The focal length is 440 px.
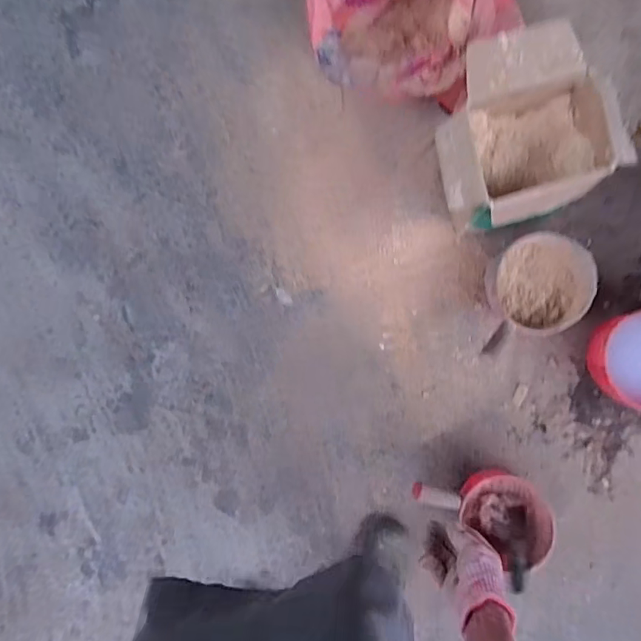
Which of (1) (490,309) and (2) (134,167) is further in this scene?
(2) (134,167)

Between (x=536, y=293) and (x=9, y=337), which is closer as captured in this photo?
(x=536, y=293)

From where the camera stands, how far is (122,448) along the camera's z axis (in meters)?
1.15

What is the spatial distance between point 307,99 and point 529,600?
133.7 cm

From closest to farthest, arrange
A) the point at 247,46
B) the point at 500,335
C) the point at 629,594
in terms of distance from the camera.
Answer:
the point at 500,335, the point at 629,594, the point at 247,46

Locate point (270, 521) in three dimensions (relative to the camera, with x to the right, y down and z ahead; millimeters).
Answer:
(-111, 463, 1090)

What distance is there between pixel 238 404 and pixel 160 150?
0.70 meters

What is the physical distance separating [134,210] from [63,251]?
211 millimetres

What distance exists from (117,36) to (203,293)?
30.65 inches

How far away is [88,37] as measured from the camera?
49.25 inches

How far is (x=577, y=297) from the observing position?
996 millimetres

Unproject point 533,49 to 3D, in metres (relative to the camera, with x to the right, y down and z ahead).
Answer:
(0.379, -0.482, 0.728)

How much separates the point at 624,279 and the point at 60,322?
1.42 m

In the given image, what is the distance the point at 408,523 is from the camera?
102.3 centimetres

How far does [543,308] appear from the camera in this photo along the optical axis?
986mm

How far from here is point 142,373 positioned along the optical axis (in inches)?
45.47

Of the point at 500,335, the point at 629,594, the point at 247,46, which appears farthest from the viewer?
the point at 247,46

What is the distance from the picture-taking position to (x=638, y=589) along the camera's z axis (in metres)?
1.02

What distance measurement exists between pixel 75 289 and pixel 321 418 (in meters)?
0.72

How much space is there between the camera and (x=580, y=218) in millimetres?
1058

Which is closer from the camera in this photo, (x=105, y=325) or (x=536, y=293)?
(x=536, y=293)

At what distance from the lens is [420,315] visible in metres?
1.06

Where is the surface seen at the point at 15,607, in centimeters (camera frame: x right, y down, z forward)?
(-71.2, 66.7, 116.5)
